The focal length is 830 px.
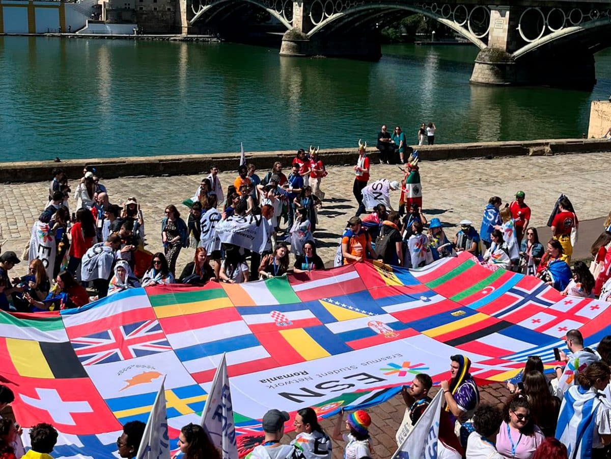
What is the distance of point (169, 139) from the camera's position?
3753 cm

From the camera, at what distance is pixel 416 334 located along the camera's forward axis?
8.88m

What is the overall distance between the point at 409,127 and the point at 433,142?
1185cm

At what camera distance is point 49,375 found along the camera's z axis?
7586mm

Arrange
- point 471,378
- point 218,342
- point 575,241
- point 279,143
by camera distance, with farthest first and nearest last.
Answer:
point 279,143
point 575,241
point 218,342
point 471,378

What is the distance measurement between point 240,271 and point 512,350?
12.9 ft

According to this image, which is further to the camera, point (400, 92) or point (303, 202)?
point (400, 92)

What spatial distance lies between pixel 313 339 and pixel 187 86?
48.1 meters

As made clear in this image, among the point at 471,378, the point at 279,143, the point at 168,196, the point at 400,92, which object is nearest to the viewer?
the point at 471,378

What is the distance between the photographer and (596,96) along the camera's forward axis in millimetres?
54906

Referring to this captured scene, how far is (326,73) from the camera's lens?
64625 millimetres

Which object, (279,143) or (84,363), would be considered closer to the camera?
(84,363)

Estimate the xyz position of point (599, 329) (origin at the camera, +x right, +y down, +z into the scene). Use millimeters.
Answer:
(3147, 1065, 8859)

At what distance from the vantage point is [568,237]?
12.4m

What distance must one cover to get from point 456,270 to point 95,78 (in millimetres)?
51606

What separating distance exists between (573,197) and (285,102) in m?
31.8

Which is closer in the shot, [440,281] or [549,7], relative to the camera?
[440,281]

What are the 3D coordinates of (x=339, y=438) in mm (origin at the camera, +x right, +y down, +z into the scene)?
(288, 1777, 7039)

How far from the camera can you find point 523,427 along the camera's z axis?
6.07m

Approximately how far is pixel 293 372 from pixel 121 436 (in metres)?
2.48

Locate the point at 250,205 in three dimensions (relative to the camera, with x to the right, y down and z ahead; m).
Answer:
(-0.79, -0.35, 11.96)

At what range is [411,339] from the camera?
8.75m

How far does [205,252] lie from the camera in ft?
33.9
